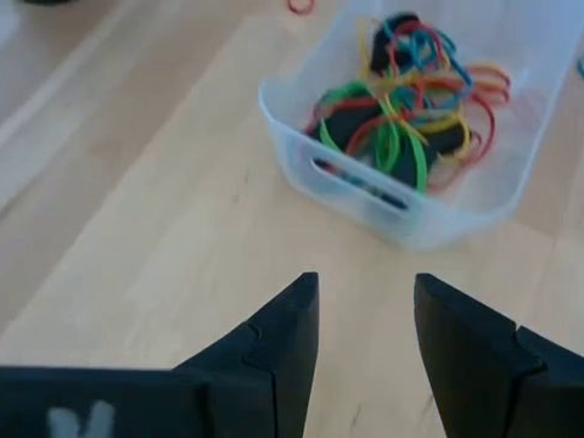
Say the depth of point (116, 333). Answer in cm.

23.4 centimetres

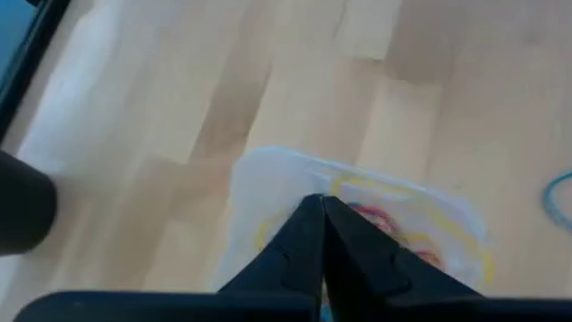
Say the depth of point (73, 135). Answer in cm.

38.6 centimetres

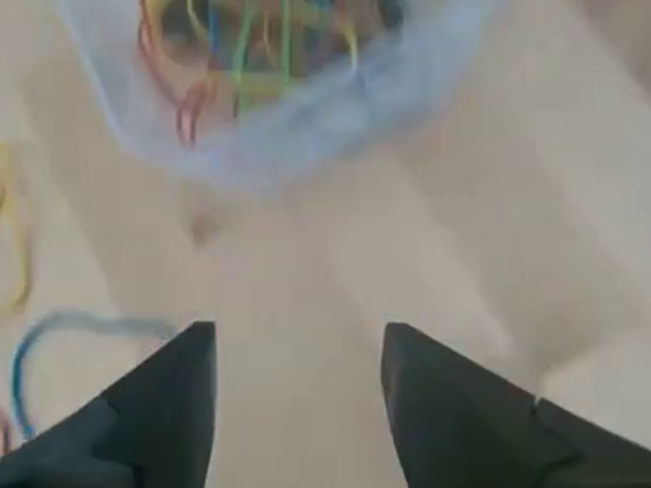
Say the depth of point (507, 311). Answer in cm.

23.5 centimetres

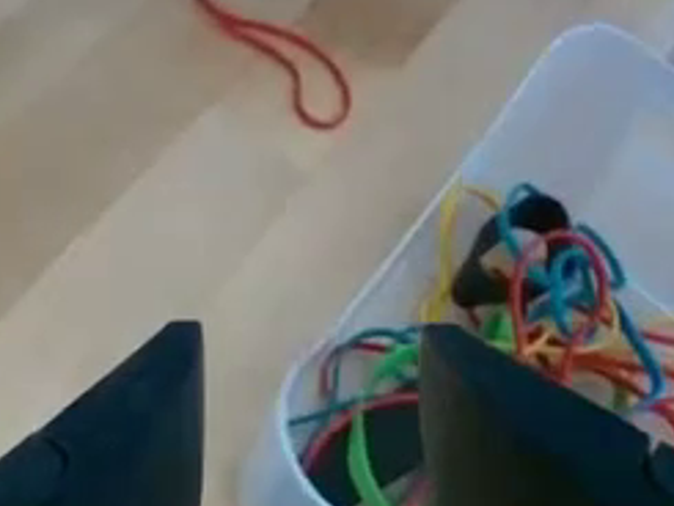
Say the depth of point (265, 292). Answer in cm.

30.9 centimetres

